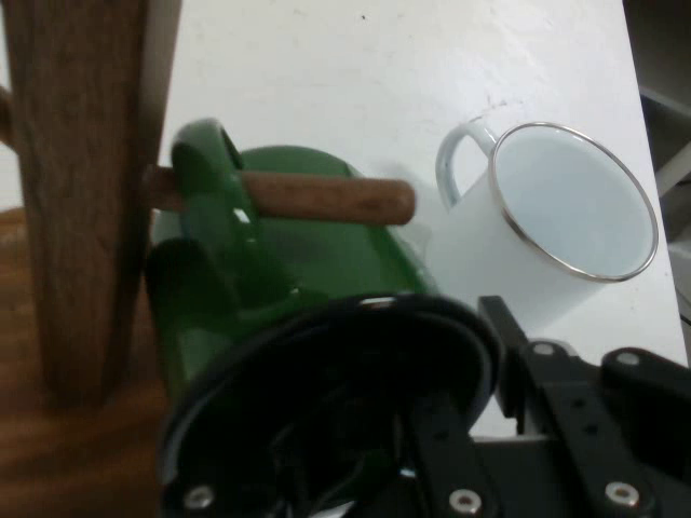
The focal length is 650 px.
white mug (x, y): [560, 217]
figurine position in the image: not in the image
